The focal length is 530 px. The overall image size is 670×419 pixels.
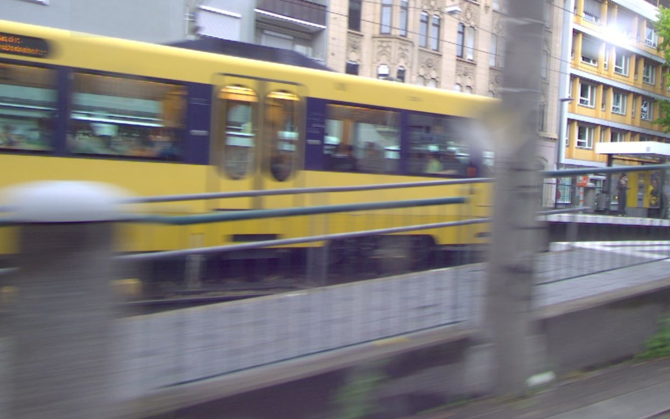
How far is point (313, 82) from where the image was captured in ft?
30.0

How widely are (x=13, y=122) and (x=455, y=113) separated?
736 centimetres

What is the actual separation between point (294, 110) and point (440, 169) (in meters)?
3.29

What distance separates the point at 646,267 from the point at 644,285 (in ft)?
3.26

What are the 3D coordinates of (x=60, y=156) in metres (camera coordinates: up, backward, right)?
(0.72, -7.69, -3.75)

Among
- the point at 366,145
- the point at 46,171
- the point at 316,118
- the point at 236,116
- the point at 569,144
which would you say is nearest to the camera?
the point at 46,171

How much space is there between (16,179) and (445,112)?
7.14 metres

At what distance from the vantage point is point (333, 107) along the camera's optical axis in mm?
9354

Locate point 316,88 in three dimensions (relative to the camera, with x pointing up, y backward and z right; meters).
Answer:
(2.01, -9.14, -0.31)

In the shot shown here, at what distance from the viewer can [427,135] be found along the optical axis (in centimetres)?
1023

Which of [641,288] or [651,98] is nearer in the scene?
[641,288]

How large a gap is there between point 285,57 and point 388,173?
8.93ft

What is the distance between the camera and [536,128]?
10.4 feet

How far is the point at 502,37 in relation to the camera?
328cm

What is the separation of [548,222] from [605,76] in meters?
45.1

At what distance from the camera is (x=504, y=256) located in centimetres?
320

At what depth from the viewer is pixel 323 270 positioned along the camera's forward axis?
32.9 feet

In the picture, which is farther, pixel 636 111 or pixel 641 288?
pixel 636 111

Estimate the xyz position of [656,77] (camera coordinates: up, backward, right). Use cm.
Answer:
(1229, -4829, 3129)

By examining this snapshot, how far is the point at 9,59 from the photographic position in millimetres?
7389

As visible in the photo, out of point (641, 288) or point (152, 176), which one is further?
point (152, 176)

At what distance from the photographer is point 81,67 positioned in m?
7.69

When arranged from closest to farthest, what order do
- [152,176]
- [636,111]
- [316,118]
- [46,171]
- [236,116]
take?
[46,171]
[152,176]
[316,118]
[236,116]
[636,111]
